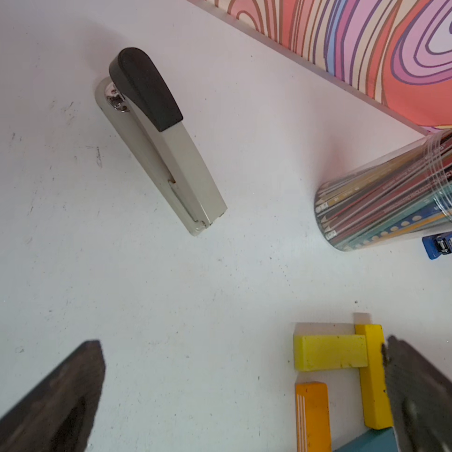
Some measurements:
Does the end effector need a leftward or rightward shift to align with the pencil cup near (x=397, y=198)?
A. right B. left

A. right

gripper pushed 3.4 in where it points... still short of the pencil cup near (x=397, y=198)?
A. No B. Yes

B. Yes

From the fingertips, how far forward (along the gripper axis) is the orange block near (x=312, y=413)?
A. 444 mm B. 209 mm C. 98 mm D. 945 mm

C. 98 mm

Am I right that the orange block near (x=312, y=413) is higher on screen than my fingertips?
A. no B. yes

A. no

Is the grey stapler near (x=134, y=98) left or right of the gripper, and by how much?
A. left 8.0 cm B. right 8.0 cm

A. left 8.0 cm

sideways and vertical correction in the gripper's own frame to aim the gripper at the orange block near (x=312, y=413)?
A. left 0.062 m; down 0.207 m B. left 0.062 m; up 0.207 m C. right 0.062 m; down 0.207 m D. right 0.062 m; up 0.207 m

C. right 0.062 m; down 0.207 m

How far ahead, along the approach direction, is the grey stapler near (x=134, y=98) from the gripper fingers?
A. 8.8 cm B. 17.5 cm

B. 17.5 cm

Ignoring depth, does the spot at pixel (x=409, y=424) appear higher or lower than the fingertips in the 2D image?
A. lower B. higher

A. lower

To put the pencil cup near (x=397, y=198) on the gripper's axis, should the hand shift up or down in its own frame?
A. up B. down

B. down

